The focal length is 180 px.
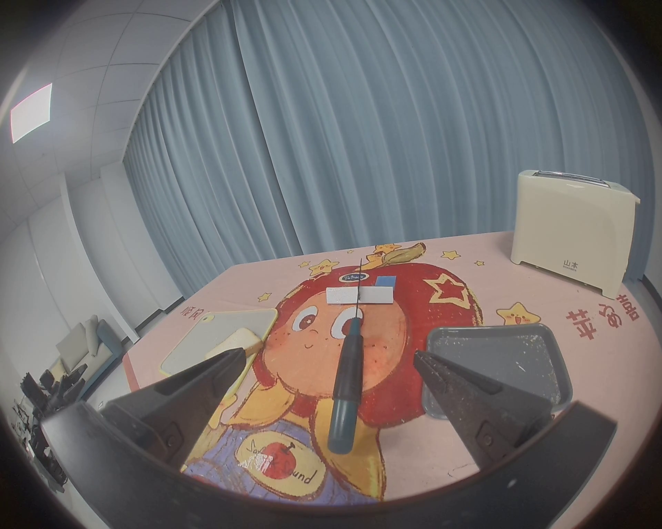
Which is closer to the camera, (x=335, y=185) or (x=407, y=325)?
(x=407, y=325)

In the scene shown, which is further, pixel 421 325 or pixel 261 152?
pixel 261 152

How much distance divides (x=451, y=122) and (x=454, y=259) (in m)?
0.731

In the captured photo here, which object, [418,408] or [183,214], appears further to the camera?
[183,214]

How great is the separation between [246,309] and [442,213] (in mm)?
917

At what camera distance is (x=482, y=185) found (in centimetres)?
64.4

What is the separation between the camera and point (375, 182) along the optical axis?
2.719ft

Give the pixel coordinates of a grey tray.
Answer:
[497, 358]

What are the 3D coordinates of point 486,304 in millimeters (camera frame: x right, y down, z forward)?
(218, 56, 200)

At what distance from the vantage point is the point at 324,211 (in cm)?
98.9

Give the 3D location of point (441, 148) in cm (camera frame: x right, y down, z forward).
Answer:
(49.7, -52.5, 64.4)

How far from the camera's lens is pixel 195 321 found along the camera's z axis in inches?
15.66

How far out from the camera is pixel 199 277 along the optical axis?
2060 mm

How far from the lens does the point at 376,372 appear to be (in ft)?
0.583

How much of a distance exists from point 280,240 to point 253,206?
30.5cm

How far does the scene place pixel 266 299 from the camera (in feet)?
1.307

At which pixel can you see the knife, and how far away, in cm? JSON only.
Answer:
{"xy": [348, 372], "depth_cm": 13.9}

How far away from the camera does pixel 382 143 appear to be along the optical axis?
2.348 feet

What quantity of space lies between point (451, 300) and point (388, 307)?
0.315 feet
